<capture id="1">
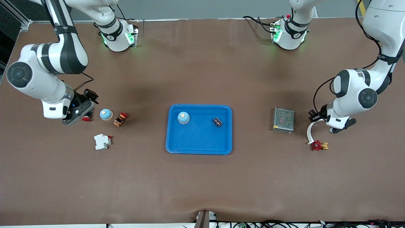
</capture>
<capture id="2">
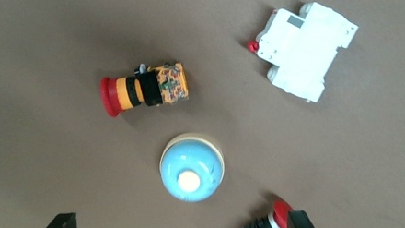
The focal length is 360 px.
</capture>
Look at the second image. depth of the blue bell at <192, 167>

Around 12.7 inches.

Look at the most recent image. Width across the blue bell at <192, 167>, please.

About 2.4 inches across.

